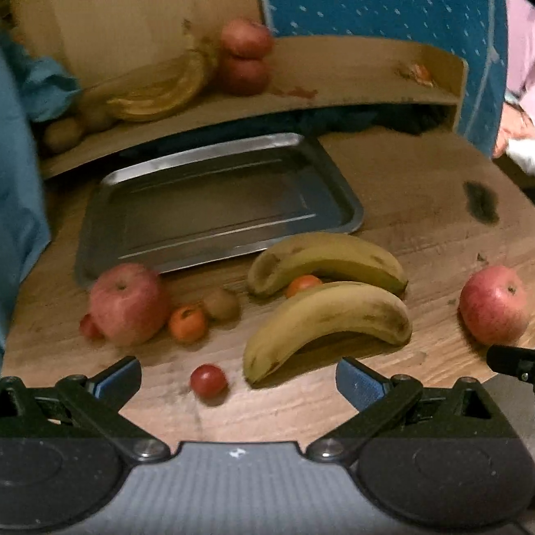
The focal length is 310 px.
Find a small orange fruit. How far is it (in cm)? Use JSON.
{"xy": [188, 323], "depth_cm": 22.5}
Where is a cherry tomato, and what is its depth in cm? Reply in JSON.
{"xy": [208, 381], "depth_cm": 20.1}
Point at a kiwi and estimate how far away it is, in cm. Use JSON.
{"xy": [222, 303], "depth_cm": 23.1}
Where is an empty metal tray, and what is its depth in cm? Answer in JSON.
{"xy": [220, 206], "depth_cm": 32.5}
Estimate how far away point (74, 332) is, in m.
0.26
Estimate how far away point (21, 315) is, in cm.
28.2
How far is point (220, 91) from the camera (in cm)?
36.7
